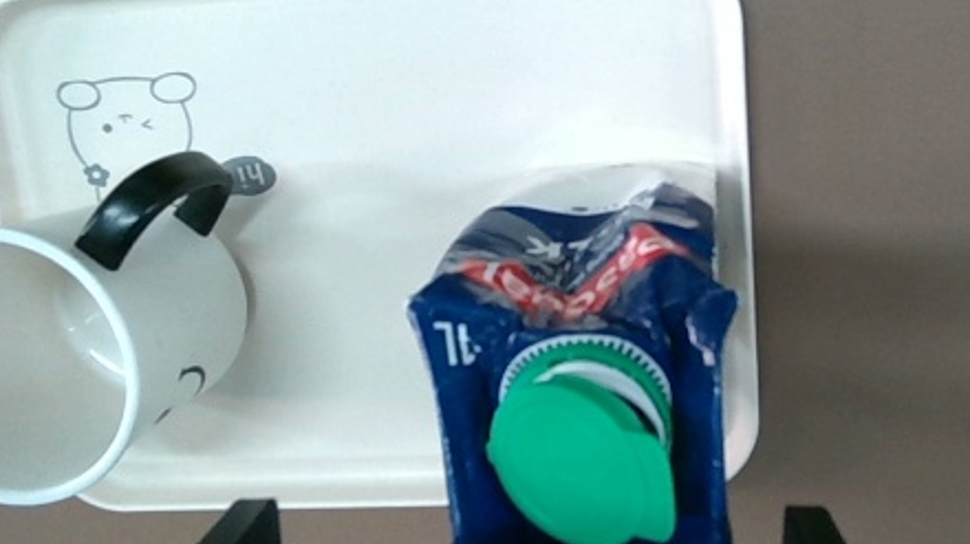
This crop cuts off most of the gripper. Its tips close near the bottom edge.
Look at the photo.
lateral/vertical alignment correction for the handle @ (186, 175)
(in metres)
left 0.133 m, then up 0.058 m
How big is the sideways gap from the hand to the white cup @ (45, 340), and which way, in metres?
left 0.205 m
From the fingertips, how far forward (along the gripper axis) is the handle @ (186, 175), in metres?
roughly 0.145 m
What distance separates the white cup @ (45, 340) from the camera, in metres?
roughly 0.334 m
